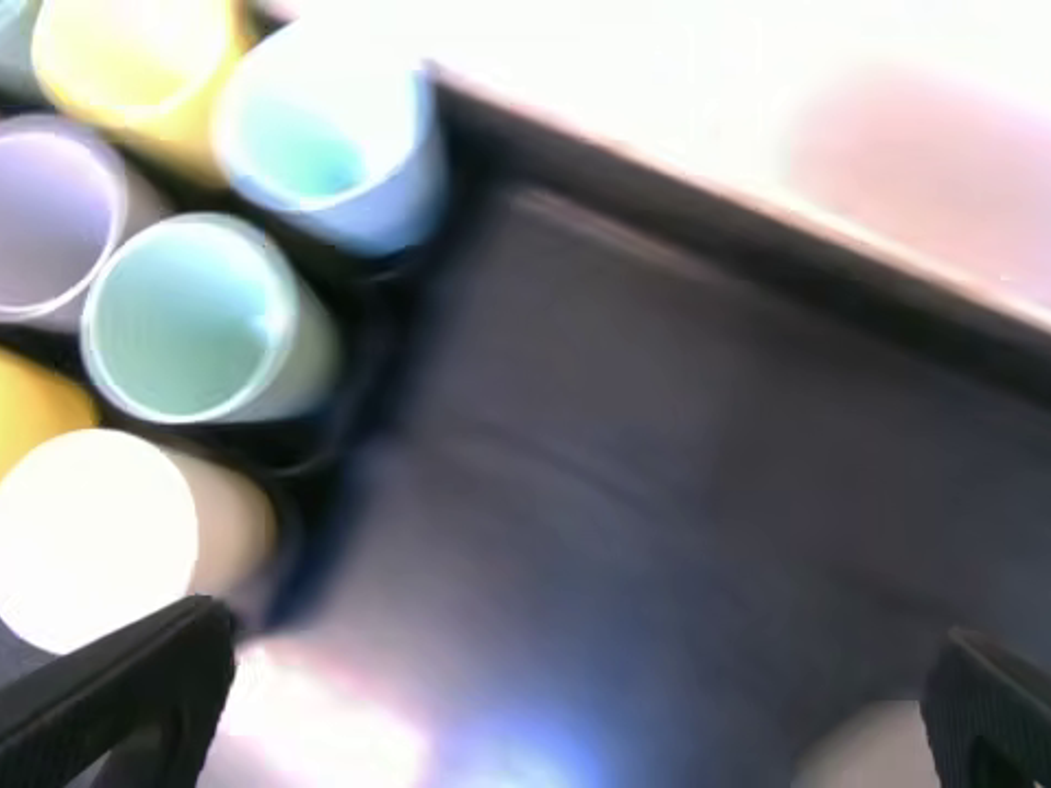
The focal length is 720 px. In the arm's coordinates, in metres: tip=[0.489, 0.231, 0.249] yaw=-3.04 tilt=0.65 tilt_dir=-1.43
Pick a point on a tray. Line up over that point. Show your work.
Tray: pixel (329, 493)
Where the gripper would land: (597, 554)
Offset right in the picture: about -0.124 m
Offset up in the picture: about 0.025 m
Picture right, in the arm's axes = (cos(yaw), sin(yaw)) = (cos(-3.04), sin(-3.04)) = (-0.995, -0.101)
Picture up, in the arm's axes = (-sin(yaw), cos(yaw)) = (0.101, -0.995)
Move = offset right * picture right + offset up * picture up = -0.124 * (-0.995, -0.101) + 0.025 * (0.101, -0.995) = (0.126, -0.012) m
Target = tip + move = (0.489, 0.231) + (0.126, -0.012) = (0.615, 0.219) m
Distance to move = sqrt(0.126^2 + (-0.012)^2) = 0.127 m
Lined up before the move (within 0.02 m)? 0.127 >= 0.02, so no
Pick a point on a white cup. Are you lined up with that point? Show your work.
White cup: pixel (88, 537)
Where the gripper would land: (597, 554)
Offset right in the picture: about -0.177 m
Offset up in the picture: about 0.006 m
Picture right, in the arm's axes = (cos(yaw), sin(yaw)) = (cos(-3.04), sin(-3.04)) = (-0.995, -0.101)
Picture up, in the arm's axes = (-sin(yaw), cos(yaw)) = (0.101, -0.995)
Move = offset right * picture right + offset up * picture up = -0.177 * (-0.995, -0.101) + 0.006 * (0.101, -0.995) = (0.177, 0.012) m
Target = tip + move = (0.489, 0.231) + (0.177, 0.012) = (0.666, 0.243) m
Distance to move = sqrt(0.177^2 + 0.012^2) = 0.177 m
Lined up (within 0.02 m)? 0.177 >= 0.02, so no
